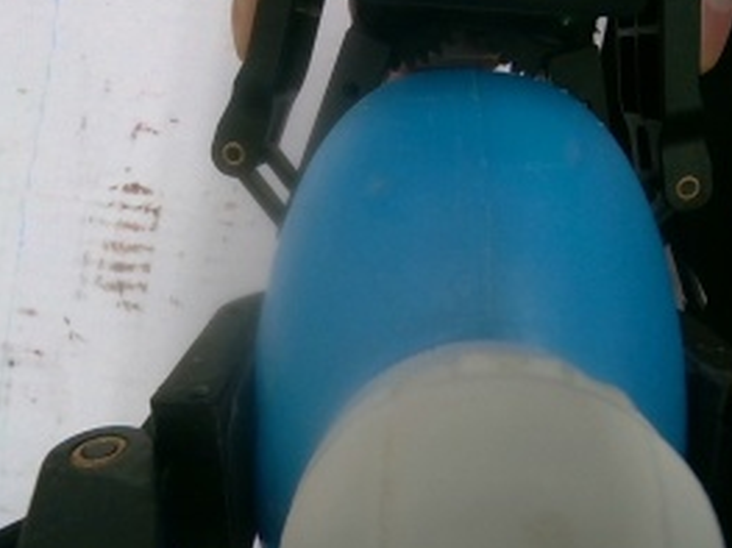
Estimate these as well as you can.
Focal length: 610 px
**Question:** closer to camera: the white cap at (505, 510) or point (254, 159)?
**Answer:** Of the two, the white cap at (505, 510) and point (254, 159), the one nearest the camera is the white cap at (505, 510).

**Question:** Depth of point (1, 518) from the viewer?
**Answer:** The z-distance from the camera to point (1, 518) is 35.5 centimetres.

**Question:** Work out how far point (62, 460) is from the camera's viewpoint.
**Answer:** The camera is separated from point (62, 460) by 7.1 centimetres.

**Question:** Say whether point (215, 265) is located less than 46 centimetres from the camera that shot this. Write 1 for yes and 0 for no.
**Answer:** 1

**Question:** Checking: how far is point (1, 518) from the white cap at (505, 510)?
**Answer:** The vector from point (1, 518) to the white cap at (505, 510) has a length of 39.8 centimetres.

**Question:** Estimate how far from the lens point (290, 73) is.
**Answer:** Looking through the camera, point (290, 73) is about 13.3 centimetres away.

